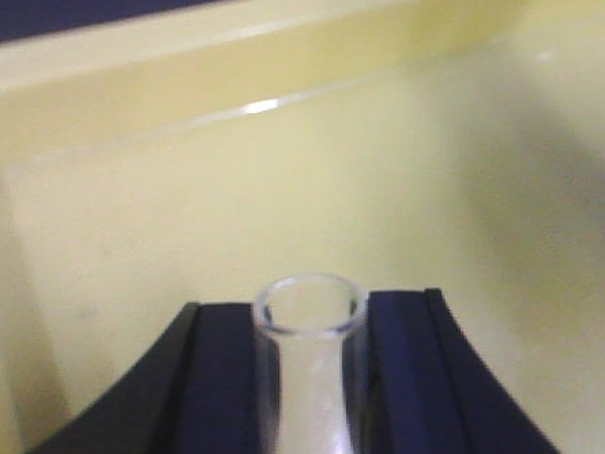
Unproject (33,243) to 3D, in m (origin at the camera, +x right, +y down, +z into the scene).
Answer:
(-0.080, 0.005, 0.203)

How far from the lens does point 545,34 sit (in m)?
0.275

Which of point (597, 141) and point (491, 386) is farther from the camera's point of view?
point (597, 141)

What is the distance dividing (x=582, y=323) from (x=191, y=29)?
160 millimetres

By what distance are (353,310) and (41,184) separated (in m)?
0.141

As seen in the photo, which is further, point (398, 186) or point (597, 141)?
point (597, 141)

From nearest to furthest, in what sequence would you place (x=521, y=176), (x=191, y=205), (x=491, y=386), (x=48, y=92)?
(x=491, y=386) < (x=48, y=92) < (x=191, y=205) < (x=521, y=176)

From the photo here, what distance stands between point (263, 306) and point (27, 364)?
11.1 centimetres

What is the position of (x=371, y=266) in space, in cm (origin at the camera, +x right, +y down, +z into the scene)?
(2.3, 1.3, 22.3)

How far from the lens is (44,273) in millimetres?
201

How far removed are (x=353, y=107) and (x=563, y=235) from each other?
8.8 centimetres

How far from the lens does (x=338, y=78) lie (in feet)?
0.803

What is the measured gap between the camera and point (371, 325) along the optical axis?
0.325 ft

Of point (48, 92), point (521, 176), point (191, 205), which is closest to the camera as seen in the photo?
point (48, 92)

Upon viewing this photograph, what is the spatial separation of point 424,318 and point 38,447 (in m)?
0.054

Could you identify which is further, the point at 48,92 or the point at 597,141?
the point at 597,141

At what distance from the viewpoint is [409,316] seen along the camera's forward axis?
10.1 centimetres

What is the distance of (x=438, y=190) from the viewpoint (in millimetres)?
239

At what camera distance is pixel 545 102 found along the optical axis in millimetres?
262

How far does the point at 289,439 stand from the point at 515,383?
133 millimetres

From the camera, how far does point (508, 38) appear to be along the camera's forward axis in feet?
0.883

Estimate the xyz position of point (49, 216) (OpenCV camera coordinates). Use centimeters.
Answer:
(-7.7, -0.3, 20.7)

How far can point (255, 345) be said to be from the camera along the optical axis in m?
0.100
